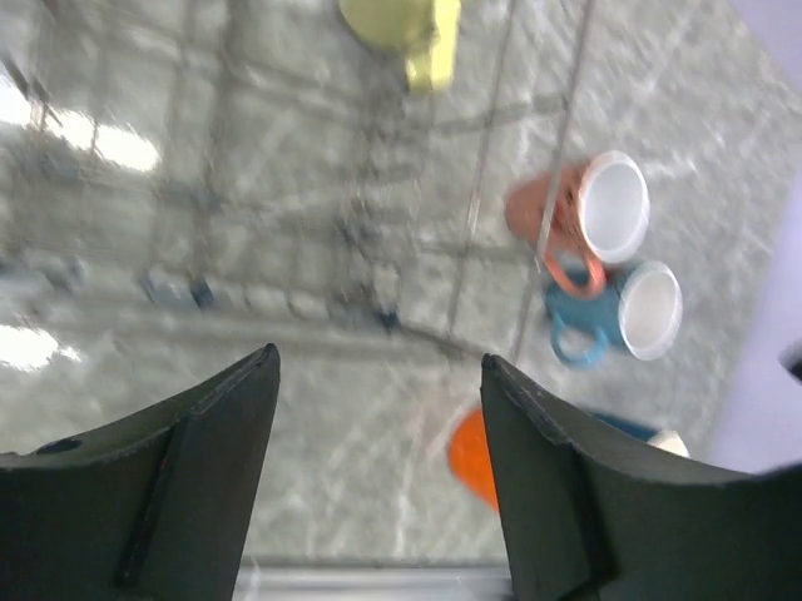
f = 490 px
Which side of the image should the orange mug at [599, 224] move toward to become horizontally centred?
left
Quick check: is the teal mug at [635, 316] on the right side of the gripper?
yep
If someone slid the orange mug at [599, 224] over to the teal mug at [635, 316], would it travel up or down in the frame?
down
Is the gripper's fingertip position short of the orange mug at [599, 224] after moving 20 in forward?
nope
